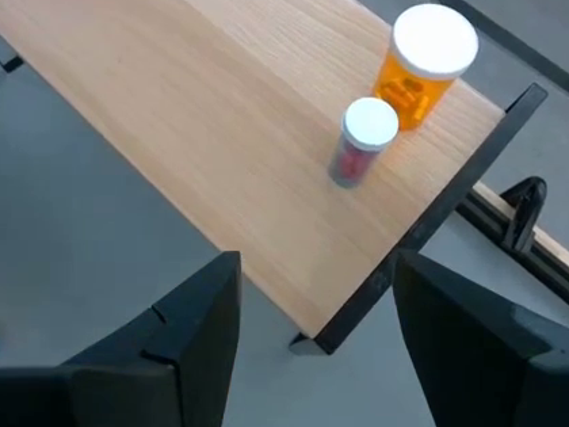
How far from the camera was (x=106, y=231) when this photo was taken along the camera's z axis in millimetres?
399

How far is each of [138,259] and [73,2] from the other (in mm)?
209

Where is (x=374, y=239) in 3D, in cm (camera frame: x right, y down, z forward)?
(5.2, 1.5, 25.6)

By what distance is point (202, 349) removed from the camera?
0.228 feet

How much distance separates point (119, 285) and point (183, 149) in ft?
0.573

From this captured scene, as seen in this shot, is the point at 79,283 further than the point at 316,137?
Yes

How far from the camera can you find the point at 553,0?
1.632 m

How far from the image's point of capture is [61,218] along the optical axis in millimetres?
400

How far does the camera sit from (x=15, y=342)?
0.365m

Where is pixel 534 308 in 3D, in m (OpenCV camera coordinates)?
(0.225, 0.085, 0.398)

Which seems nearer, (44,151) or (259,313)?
(259,313)

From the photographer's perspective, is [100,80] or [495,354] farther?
[100,80]

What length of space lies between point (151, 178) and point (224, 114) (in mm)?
60

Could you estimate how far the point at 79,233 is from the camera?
397mm

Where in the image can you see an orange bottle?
(431, 56)

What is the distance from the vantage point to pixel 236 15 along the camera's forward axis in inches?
11.89

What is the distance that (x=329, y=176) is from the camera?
0.267m

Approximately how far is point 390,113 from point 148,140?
0.477 ft
